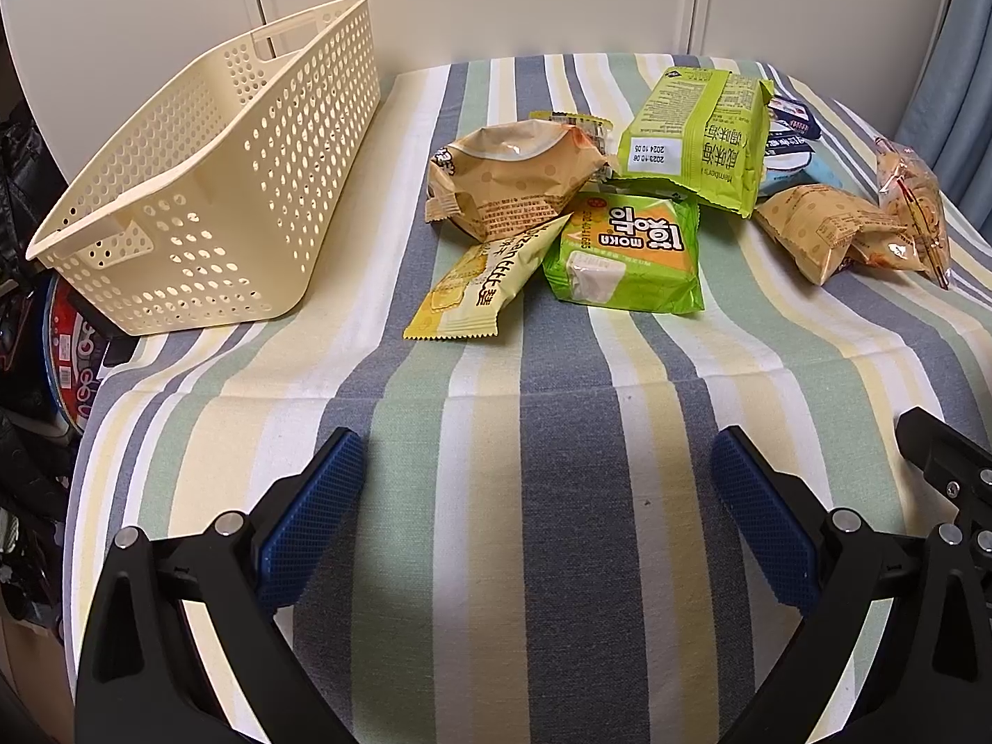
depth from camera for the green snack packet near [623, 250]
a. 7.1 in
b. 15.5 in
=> a
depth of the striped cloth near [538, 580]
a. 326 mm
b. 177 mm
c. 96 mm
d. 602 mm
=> c
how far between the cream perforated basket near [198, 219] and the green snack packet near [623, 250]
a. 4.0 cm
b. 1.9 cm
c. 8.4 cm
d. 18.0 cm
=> d
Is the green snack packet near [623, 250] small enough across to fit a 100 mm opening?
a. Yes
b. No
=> a
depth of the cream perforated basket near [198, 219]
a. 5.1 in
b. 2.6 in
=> a
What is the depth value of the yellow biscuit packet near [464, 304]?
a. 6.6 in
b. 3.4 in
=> a
